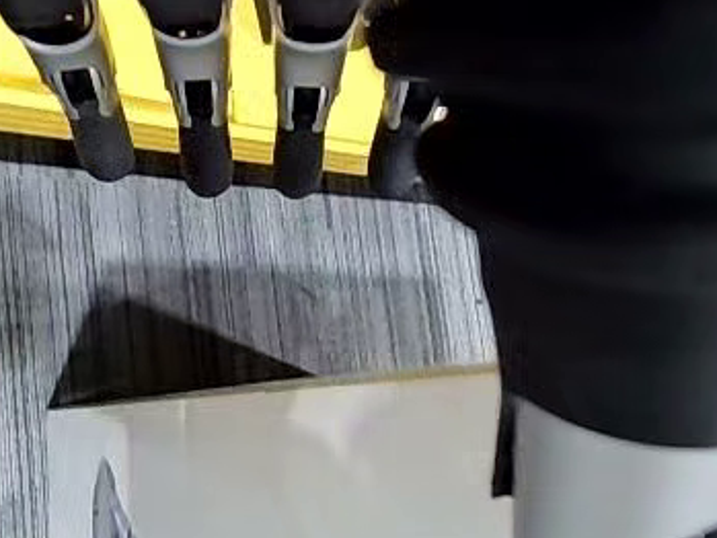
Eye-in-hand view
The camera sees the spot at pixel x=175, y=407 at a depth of 279 millimetres.
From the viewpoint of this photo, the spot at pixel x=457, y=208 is 74 millimetres away.
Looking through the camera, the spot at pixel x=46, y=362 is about 514 millimetres away.
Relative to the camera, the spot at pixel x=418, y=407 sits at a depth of 161 millimetres.
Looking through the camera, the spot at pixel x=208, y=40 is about 130 millimetres away.
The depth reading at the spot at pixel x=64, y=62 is 126 millimetres.
